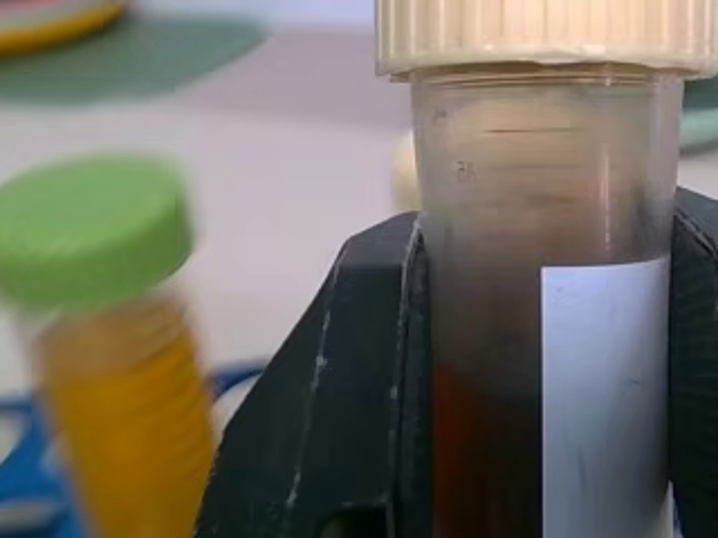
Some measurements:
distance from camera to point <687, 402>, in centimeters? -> 7.8 cm
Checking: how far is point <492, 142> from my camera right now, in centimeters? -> 7.7 cm
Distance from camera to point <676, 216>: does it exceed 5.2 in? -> No
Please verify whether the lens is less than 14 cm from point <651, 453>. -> Yes
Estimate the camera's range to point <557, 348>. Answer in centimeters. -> 7.7 cm
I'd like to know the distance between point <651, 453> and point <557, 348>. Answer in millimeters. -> 14 mm
